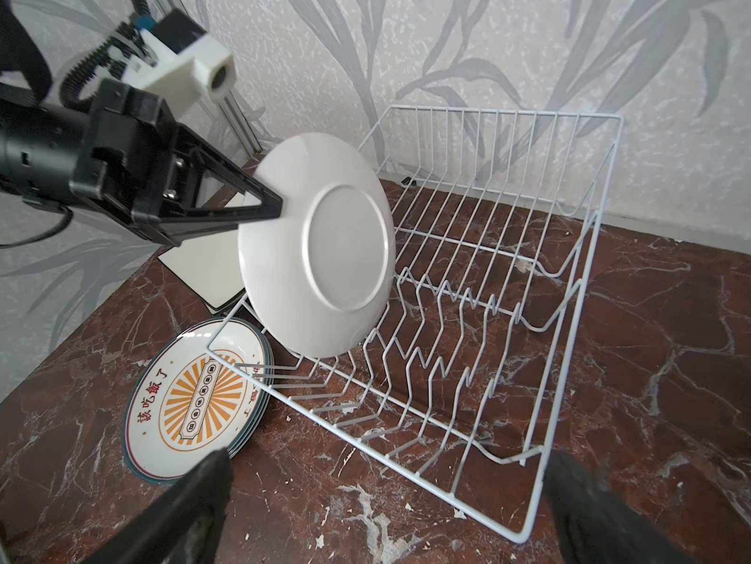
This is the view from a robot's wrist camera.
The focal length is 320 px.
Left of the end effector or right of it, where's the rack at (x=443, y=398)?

My answer: right.

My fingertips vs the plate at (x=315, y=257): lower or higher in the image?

The fingertips are lower in the image.

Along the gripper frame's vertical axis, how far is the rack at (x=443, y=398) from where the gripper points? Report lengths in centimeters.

Move 18.8 cm down.

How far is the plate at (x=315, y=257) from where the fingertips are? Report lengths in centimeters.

Looks like 20.2 cm.

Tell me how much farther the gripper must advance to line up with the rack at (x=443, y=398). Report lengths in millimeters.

About 210 mm.

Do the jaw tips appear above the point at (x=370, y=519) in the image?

Yes.

